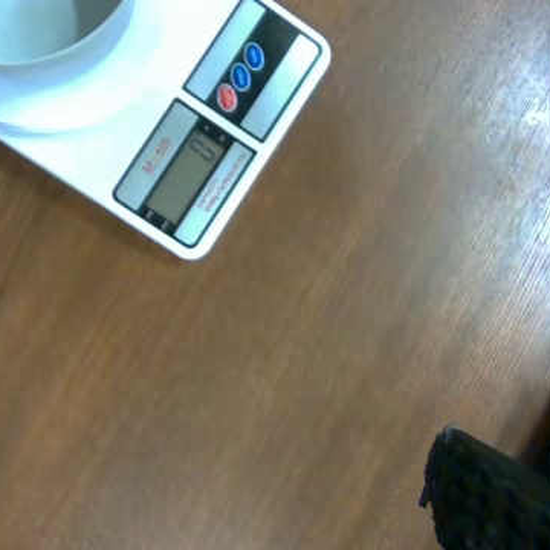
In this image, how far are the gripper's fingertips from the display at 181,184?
20.5 cm

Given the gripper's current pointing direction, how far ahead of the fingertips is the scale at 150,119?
21.9 cm

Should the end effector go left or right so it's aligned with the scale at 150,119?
left

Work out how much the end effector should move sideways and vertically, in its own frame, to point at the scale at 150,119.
3.0 cm to the left and 2.8 cm up

